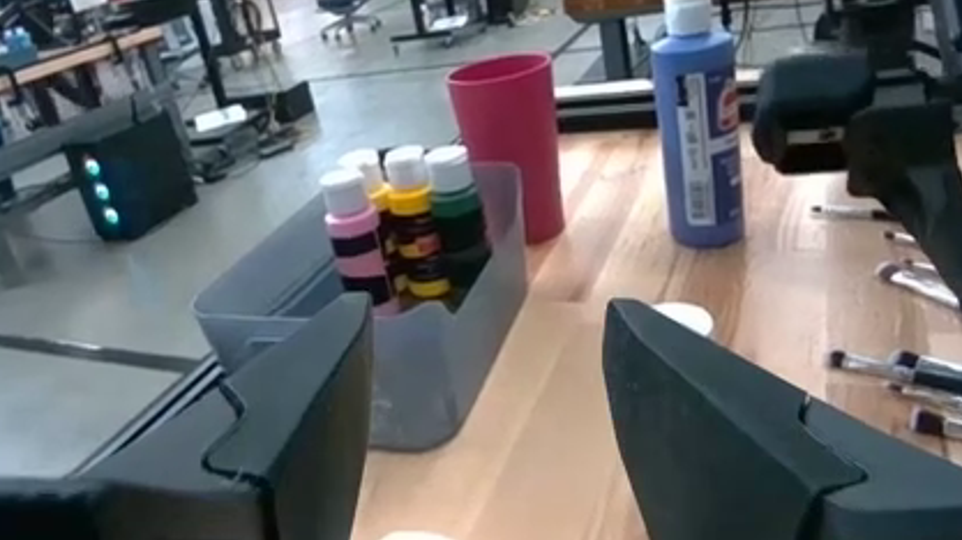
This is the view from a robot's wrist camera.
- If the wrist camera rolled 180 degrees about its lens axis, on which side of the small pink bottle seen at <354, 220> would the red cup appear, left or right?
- Left.
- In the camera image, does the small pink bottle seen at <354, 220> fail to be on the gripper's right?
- Yes.
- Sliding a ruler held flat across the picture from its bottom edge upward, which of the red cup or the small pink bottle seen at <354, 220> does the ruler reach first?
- The small pink bottle.
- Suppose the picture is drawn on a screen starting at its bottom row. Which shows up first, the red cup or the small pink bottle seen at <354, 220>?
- The small pink bottle.
